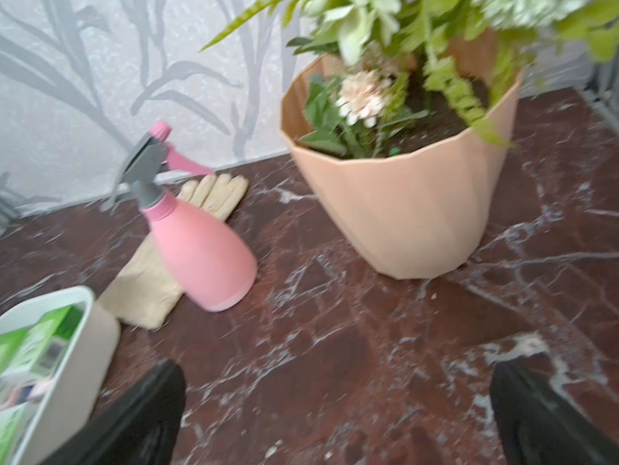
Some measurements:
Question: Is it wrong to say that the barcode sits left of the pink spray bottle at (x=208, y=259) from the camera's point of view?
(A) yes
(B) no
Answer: B

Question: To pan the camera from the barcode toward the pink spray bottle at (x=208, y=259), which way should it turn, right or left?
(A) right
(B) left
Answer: A

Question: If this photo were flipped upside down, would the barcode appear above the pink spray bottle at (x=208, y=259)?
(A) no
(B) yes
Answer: B

